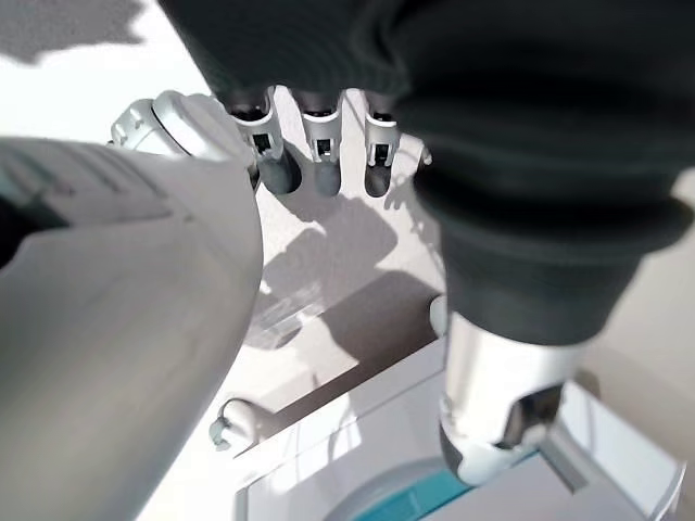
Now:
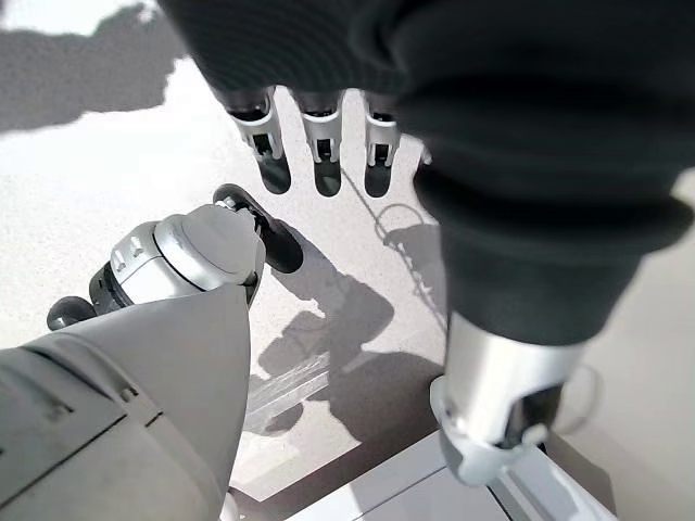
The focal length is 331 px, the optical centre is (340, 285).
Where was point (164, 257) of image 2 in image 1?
[165, 129]
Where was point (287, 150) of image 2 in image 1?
hidden
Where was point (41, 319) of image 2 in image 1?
hidden
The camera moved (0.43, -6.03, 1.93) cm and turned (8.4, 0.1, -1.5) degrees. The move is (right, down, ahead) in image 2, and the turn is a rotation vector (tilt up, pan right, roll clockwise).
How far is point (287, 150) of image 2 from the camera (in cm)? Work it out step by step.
Match in image 1: hidden, so can't triangulate
Depth ≈ 60.3 cm
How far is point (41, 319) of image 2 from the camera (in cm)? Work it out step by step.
Match in image 1: hidden, so can't triangulate
Depth ≈ 58.9 cm
